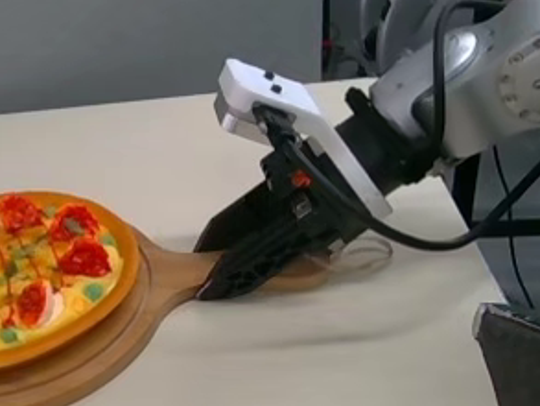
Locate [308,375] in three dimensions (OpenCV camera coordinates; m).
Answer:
(0.019, 0.089, 0.376)

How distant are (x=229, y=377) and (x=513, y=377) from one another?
0.294 m

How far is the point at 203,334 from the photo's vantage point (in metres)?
0.407

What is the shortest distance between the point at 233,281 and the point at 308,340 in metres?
0.058

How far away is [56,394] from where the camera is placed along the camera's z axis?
1.186ft

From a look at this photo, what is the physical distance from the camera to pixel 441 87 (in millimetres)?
381

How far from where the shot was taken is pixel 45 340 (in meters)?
0.369

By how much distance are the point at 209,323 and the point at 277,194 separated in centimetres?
8.3

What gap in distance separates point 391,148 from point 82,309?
188 millimetres

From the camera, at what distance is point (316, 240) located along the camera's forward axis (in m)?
0.409

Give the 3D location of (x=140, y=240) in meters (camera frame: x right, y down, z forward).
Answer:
(-0.085, 0.025, 0.470)

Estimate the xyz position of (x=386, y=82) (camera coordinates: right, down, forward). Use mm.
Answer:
(61, -65, 411)

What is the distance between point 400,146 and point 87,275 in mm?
187

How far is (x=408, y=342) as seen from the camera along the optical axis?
393 mm

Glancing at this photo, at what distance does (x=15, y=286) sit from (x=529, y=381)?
362mm

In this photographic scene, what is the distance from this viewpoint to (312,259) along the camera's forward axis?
1.429 ft

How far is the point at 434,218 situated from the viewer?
0.492 meters

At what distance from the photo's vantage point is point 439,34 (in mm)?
391
